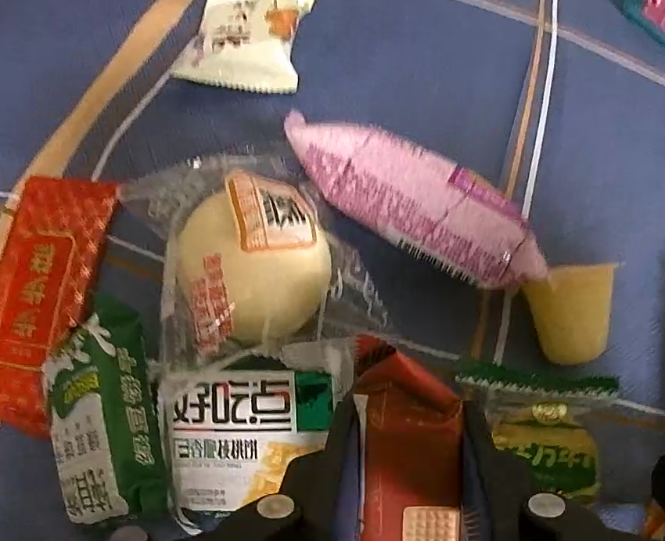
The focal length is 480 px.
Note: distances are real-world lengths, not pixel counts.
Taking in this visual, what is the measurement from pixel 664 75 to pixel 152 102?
0.32 m

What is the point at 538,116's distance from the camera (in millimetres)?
226

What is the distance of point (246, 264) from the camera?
0.467ft

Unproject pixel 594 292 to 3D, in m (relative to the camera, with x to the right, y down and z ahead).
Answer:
(0.095, 0.007, 0.157)

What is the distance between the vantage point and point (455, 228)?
0.15 metres

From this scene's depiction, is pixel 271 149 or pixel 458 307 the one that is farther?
pixel 271 149

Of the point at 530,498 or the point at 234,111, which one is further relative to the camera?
the point at 234,111

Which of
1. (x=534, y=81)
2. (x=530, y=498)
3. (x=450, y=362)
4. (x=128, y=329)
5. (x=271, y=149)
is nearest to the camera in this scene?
(x=530, y=498)

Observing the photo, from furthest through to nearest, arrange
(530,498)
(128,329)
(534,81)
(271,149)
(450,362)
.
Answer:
1. (534,81)
2. (271,149)
3. (450,362)
4. (128,329)
5. (530,498)

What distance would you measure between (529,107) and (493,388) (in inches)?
5.99

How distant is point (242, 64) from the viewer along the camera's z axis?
220 mm

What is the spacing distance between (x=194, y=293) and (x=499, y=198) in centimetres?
10.4

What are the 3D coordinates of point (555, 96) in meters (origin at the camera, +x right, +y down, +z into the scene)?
(0.119, -0.098, 0.232)

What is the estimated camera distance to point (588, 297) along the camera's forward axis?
15.7 centimetres

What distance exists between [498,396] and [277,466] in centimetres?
8.1

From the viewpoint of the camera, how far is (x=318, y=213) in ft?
0.53

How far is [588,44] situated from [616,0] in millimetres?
91

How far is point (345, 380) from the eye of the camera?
0.496 feet

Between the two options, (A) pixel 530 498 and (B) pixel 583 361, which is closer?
(A) pixel 530 498

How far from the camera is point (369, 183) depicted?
0.516 feet

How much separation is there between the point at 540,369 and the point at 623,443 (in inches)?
1.99

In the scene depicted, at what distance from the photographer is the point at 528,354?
0.18 meters

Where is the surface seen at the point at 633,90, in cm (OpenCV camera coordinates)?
(18.2, -11.6, 24.0)
